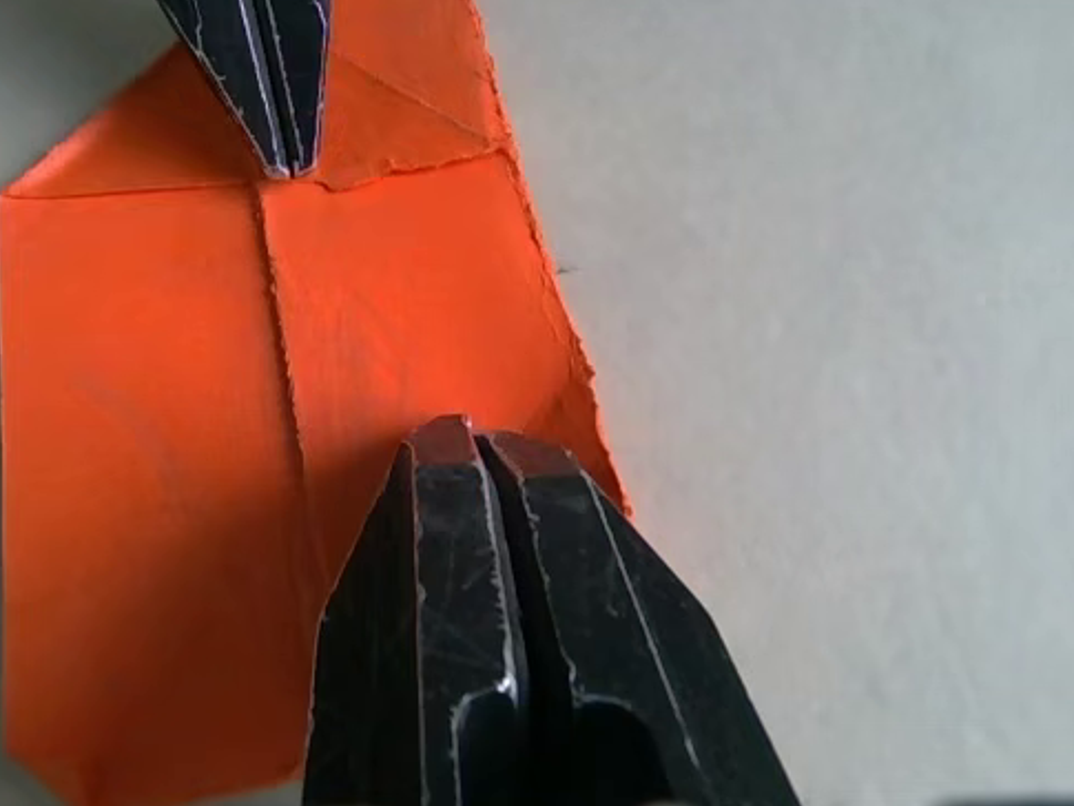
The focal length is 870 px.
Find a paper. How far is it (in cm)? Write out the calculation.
Pixel: (229, 342)
Endpoints: (4, 404), (539, 238)
Span in the image = sqrt((539 - 4)^2 + (404 - 238)^2) = 560 px
Real span: about 7.3 cm
Depth = focal length * real span / span in the image = 870 * 7.3 / 560 = 11.3 cm
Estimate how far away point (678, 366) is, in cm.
11.3
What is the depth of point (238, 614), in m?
0.096
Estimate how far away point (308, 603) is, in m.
0.097
